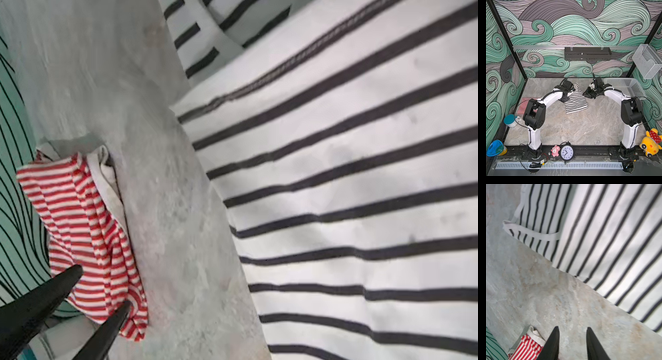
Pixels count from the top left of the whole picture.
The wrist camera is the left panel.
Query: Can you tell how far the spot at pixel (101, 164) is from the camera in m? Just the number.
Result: 0.452
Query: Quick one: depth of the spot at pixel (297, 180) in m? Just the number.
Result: 0.217
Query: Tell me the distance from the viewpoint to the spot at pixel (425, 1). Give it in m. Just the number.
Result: 0.135
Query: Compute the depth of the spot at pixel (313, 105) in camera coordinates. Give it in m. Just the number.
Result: 0.186
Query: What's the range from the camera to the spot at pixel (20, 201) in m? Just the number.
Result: 0.698
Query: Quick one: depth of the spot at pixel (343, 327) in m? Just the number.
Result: 0.227
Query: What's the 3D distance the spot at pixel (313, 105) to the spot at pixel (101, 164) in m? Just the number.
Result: 0.307
